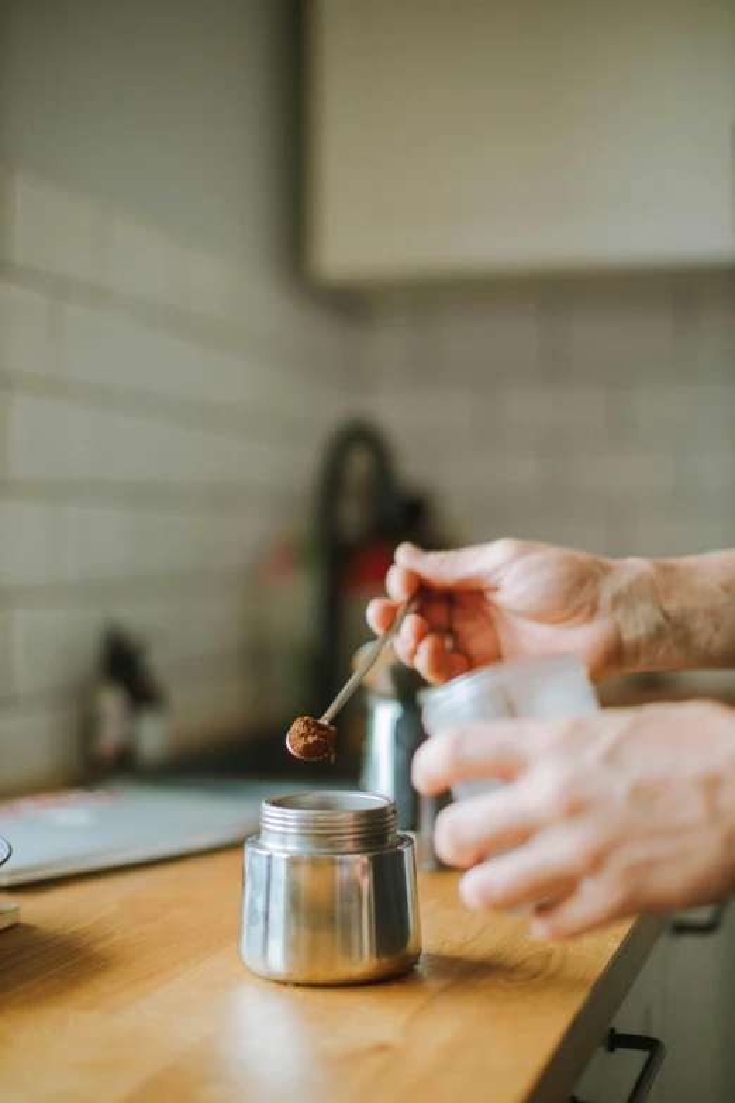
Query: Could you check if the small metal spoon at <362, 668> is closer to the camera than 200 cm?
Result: Yes.
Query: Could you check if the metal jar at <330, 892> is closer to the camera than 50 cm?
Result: No.
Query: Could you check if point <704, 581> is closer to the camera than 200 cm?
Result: Yes.
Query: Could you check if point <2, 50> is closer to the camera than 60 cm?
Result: No.
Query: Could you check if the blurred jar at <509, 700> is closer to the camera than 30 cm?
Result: No.
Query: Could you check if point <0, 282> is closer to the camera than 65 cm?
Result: No.
